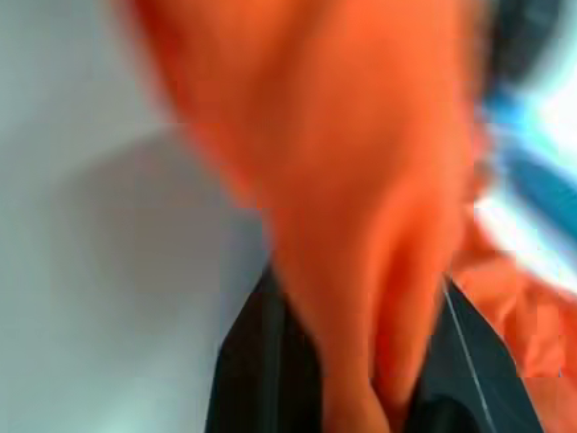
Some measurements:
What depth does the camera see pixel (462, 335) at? 66 mm
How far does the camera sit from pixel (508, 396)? 61 mm
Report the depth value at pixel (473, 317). 67 mm
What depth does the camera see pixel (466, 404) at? 59 mm
